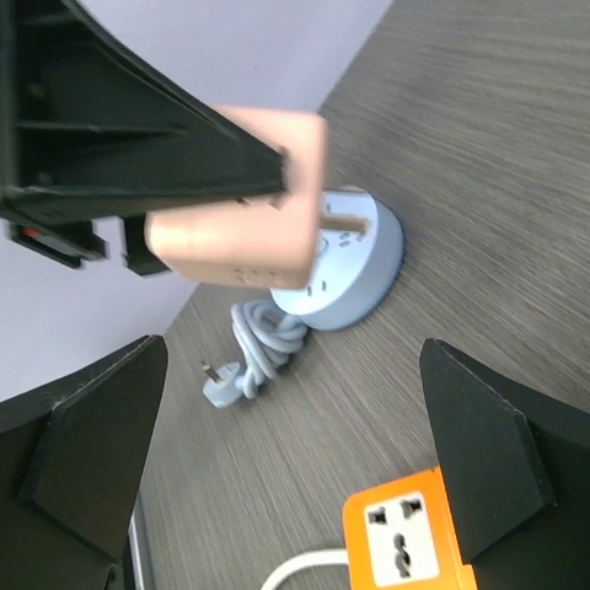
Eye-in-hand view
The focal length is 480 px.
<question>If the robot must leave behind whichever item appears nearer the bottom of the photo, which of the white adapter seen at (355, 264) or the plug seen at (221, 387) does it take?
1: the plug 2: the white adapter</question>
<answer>2: the white adapter</answer>
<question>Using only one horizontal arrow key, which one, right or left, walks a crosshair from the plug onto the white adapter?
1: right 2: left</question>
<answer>1: right</answer>
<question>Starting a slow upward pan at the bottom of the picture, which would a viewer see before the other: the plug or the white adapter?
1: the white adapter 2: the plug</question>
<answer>2: the plug</answer>
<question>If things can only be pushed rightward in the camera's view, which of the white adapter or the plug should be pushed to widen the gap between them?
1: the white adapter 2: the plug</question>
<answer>1: the white adapter</answer>
